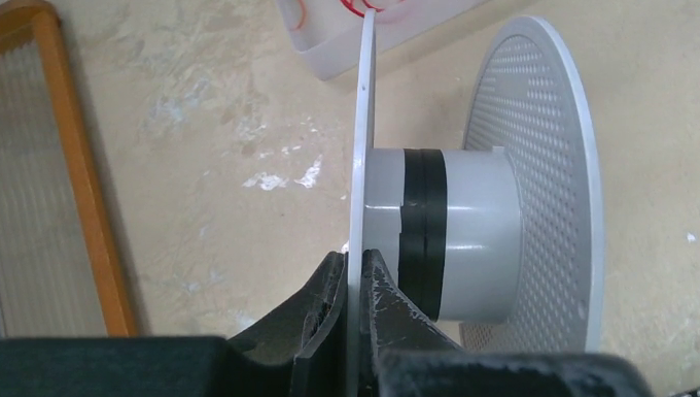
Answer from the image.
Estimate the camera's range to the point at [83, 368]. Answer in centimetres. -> approx. 3.4 cm
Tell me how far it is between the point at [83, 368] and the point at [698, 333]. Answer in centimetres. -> approx. 38.5 cm
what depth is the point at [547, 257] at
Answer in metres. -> approx. 0.136 m
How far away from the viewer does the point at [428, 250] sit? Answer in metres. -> approx. 0.162 m
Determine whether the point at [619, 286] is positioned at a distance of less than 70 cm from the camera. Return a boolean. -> true
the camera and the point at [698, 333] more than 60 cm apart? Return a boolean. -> false
